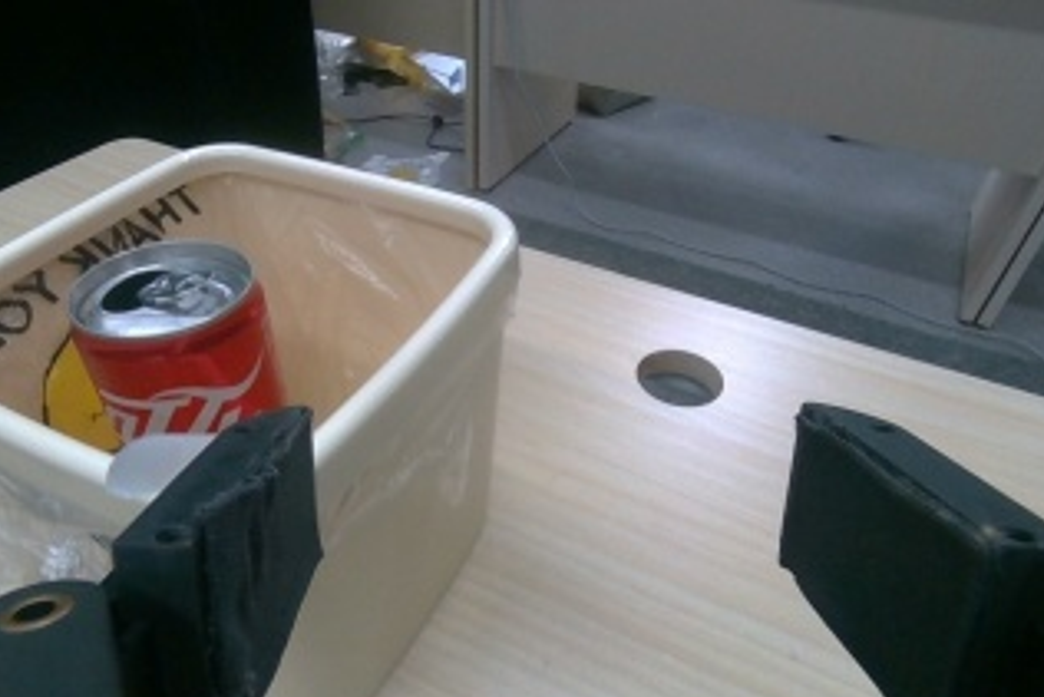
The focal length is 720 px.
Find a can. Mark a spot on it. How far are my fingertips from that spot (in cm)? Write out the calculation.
Where the fingertips would meet: at (541, 438), depth ≈ 11.2 cm
Can: at (166, 305), depth ≈ 20.9 cm
Ahead = object depth - fingertip depth = 20.9 - 11.2 = 9.7 cm
Right of the fingertips ≈ -10.1 cm
Down from the fingertips ≈ -3.3 cm
Distance = √(ahead² + right² + down²) = √(9.7² + (-10.1)² + (-3.3)²) = 14.4 cm
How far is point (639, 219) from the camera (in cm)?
176.5
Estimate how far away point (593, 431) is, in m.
0.383
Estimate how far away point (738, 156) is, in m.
2.008
